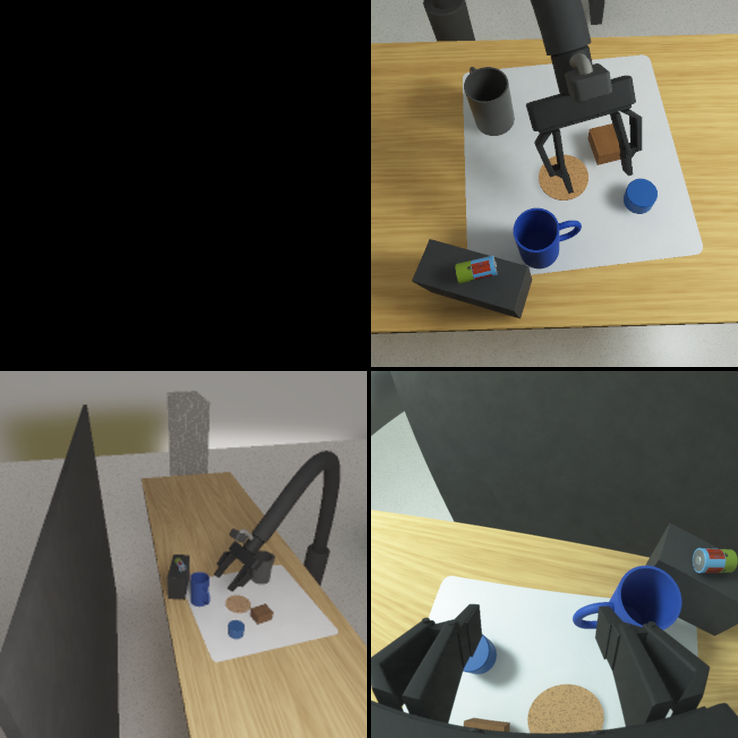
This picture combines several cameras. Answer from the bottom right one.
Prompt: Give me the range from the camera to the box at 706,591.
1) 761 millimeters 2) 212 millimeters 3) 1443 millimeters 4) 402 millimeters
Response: 2) 212 millimeters

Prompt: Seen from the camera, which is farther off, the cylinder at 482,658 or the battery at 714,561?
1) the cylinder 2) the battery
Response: 1) the cylinder

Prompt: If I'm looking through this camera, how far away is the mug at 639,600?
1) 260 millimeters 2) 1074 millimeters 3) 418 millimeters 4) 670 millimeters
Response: 1) 260 millimeters

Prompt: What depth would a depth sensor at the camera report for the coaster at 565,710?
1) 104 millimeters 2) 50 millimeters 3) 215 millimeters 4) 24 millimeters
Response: 3) 215 millimeters

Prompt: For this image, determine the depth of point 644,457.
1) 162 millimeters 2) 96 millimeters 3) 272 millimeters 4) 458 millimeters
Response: 4) 458 millimeters

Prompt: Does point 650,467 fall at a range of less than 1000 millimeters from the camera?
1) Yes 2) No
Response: 1) Yes

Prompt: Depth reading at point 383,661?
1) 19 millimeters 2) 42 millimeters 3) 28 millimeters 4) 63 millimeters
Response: 4) 63 millimeters

